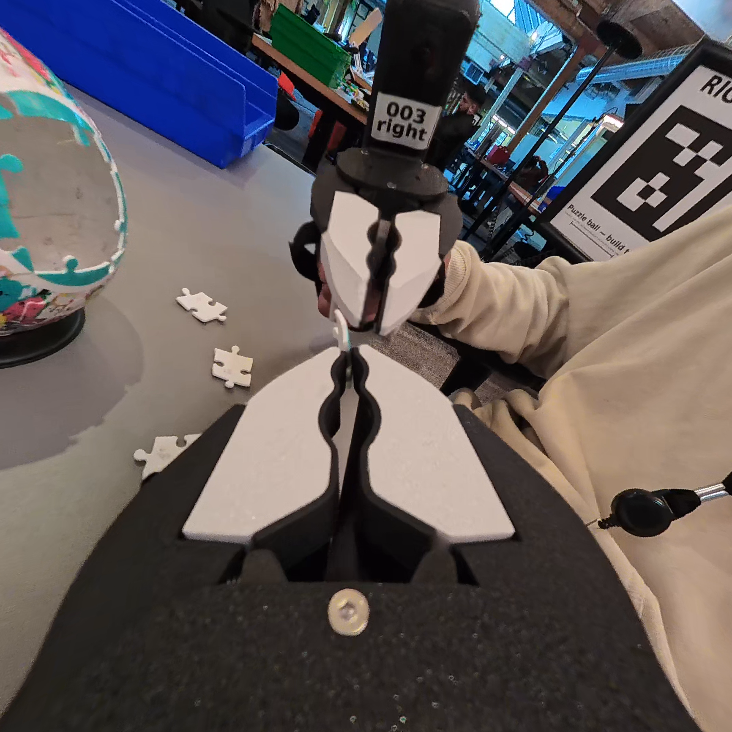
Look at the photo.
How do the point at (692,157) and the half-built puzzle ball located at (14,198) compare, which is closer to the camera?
half-built puzzle ball located at (14,198)

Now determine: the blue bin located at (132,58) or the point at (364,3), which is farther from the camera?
point at (364,3)

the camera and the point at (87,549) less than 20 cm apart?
Yes

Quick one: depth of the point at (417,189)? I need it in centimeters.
21.3

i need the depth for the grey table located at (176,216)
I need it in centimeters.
33.4

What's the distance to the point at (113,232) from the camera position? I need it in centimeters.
16.1

